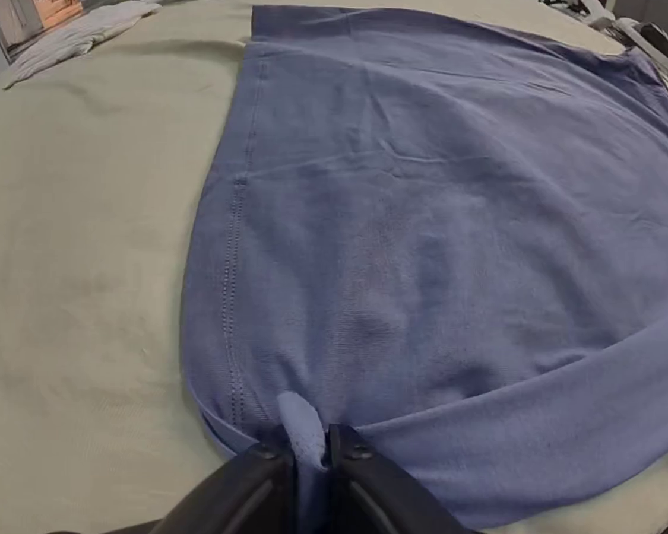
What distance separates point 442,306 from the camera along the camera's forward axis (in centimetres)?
15.7

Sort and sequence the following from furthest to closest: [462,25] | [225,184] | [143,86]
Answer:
[462,25] > [143,86] > [225,184]

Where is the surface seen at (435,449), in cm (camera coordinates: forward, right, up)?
(12.4, 4.4, -7.6)

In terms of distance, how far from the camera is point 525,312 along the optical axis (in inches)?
6.20

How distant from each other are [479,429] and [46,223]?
263 mm

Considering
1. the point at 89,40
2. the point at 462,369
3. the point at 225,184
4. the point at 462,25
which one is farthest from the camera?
the point at 89,40

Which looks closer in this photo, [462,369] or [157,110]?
[462,369]

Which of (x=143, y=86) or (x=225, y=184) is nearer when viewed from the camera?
(x=225, y=184)

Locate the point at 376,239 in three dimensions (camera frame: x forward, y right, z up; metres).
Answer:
(0.175, 0.022, 0.015)

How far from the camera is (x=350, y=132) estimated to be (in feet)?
0.721

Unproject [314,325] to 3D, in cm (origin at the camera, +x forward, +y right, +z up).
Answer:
(15.1, -0.9, -2.7)

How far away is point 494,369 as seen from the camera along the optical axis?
0.460 ft

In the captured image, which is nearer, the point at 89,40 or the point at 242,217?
the point at 242,217

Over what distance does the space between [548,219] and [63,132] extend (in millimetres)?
379

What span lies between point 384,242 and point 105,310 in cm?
14.5

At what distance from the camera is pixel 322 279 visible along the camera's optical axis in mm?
163

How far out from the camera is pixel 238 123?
0.223 metres

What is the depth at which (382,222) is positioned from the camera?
0.181m

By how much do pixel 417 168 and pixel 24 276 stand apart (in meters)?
0.251

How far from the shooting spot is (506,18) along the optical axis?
1.343 feet

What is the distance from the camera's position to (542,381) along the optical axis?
0.136m

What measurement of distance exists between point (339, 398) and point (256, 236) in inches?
3.75

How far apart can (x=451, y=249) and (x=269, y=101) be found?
180mm
